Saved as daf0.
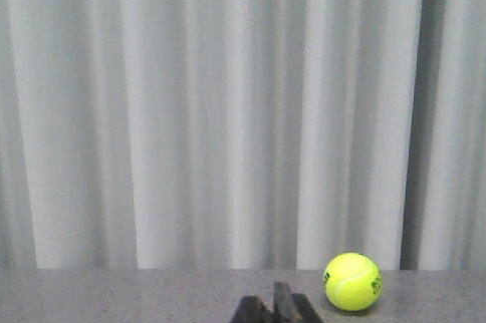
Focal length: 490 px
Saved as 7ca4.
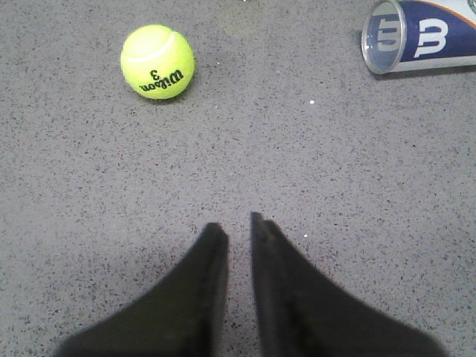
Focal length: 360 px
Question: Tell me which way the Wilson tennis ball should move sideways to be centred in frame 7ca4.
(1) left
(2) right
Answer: (2) right

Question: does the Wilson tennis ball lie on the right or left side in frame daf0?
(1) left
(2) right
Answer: (2) right

